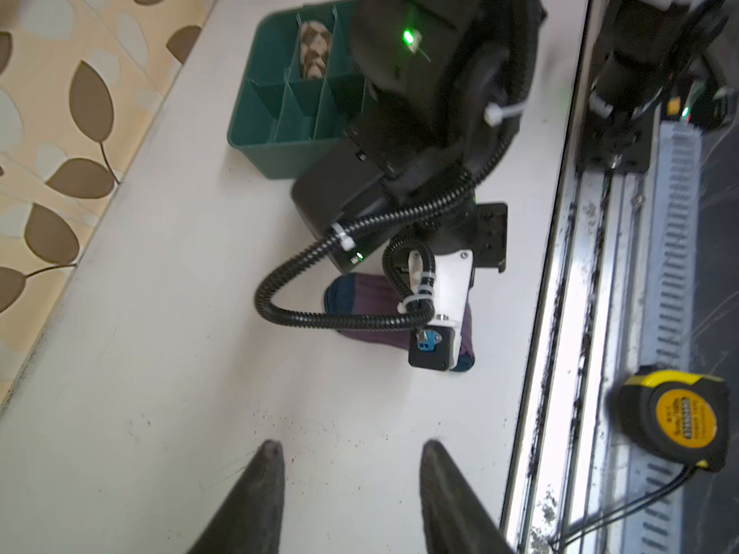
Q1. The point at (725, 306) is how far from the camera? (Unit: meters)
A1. 0.334 m

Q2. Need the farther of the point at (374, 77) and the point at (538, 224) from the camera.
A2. The point at (538, 224)

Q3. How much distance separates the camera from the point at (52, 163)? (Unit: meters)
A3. 0.508 m

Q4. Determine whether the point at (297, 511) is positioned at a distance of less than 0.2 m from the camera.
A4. Nope

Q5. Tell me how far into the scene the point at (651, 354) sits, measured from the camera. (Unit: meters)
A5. 0.334 m

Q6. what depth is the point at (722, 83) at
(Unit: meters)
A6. 0.394 m

